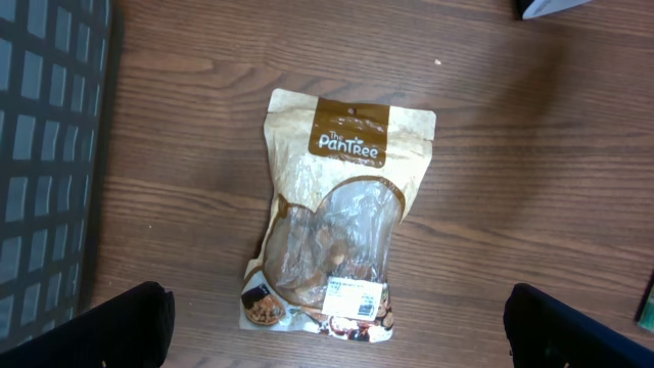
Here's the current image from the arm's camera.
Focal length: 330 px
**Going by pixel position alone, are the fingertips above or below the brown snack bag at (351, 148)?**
The fingertips appear below the brown snack bag at (351, 148) in the image.

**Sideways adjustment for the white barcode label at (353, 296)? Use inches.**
Should be 0.8 inches to the right.

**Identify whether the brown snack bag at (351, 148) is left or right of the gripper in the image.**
Right for the brown snack bag at (351, 148).

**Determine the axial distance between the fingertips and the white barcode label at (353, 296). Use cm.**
Still 15.1 centimeters.

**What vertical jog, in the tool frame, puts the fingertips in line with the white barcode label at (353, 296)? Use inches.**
Shift 5.8 inches down.

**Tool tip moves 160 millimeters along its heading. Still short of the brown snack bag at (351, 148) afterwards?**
yes

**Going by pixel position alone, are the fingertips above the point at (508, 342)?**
Yes.

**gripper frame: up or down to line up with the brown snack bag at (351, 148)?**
Go down.

